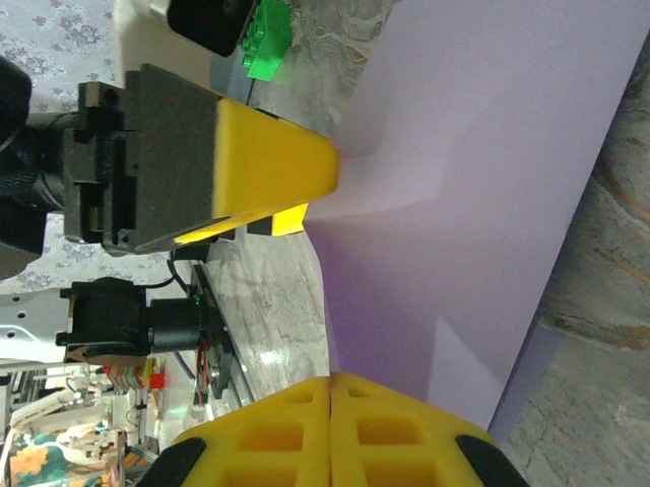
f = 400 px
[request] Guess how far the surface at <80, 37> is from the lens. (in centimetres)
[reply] Estimated at 55.9 cm.
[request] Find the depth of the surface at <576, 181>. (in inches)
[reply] It's 4.1 in away.
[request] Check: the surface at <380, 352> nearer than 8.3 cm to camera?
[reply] No.
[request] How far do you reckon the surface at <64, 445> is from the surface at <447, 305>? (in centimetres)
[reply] 501.6 cm or so.
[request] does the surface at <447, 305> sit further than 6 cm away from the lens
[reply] Yes.
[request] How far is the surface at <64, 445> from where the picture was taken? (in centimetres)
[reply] 390.2 cm or so.
